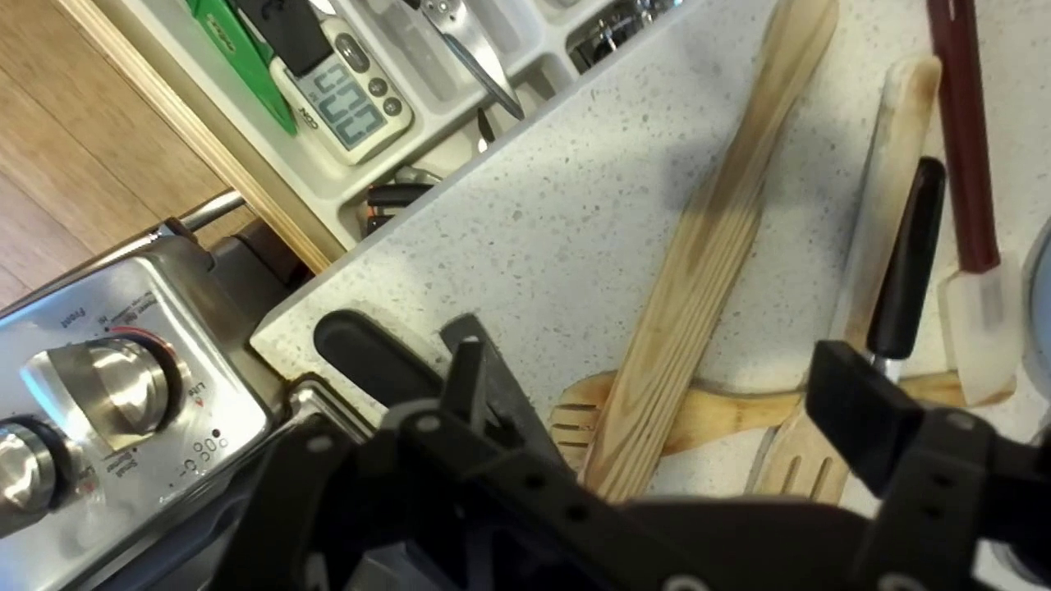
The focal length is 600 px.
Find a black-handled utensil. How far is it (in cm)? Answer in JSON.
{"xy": [908, 263], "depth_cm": 33.0}
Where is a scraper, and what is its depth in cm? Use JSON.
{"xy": [971, 173], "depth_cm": 32.3}
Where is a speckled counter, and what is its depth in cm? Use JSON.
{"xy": [542, 255], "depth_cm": 31.0}
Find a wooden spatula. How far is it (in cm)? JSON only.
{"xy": [727, 414], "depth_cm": 35.8}
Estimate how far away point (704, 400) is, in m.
0.353
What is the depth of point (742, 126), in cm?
30.0
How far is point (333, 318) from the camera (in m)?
0.290
